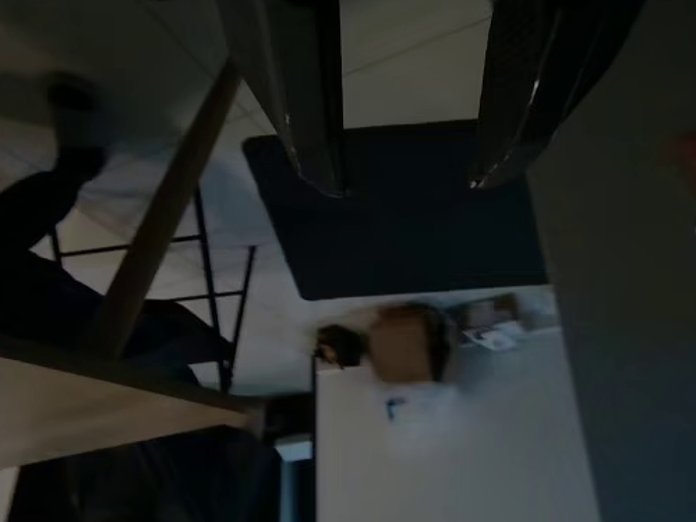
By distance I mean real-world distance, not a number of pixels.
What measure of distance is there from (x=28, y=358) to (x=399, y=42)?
2.682 feet

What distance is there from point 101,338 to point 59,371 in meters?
0.161

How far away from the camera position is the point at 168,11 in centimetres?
97.3

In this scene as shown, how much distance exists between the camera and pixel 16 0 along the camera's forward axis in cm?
93.6

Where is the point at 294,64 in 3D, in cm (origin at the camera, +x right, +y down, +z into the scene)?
(-0.7, -2.4, 6.9)

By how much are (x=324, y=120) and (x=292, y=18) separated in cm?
1.6

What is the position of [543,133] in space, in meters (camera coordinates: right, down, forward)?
(0.029, -0.019, 0.081)

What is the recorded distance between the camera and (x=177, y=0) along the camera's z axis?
3.138 ft

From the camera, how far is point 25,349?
0.481 meters

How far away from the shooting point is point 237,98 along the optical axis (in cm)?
112.9

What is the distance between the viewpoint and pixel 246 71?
77 millimetres

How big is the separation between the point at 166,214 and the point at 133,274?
0.093m

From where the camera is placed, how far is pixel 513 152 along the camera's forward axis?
3.45 inches

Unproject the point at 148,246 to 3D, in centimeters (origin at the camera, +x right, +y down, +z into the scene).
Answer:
(-25.8, -1.9, 72.0)

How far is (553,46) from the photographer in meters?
0.068

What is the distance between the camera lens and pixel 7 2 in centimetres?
93.5

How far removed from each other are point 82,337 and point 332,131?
0.662m
